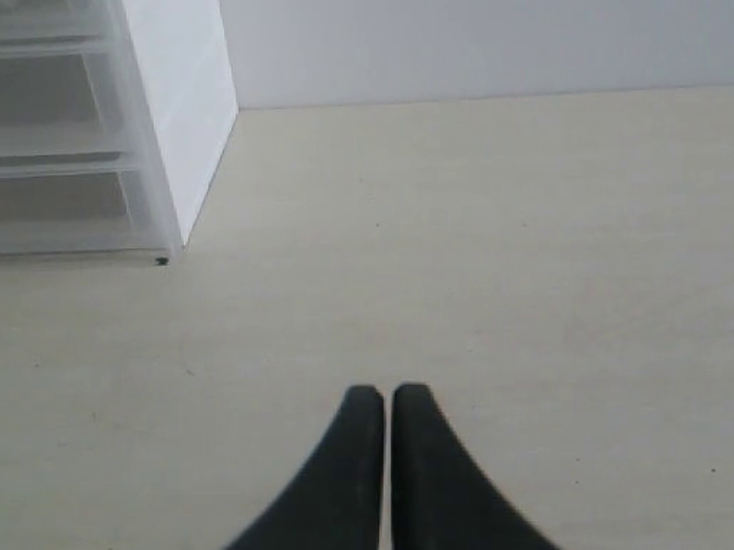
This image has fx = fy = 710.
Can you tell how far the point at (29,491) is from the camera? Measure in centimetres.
33.4
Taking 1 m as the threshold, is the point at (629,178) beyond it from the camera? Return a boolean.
False
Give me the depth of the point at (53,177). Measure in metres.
0.448
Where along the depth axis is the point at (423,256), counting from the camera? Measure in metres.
0.459
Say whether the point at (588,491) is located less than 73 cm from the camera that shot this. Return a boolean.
True
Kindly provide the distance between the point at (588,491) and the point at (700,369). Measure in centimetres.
10.1
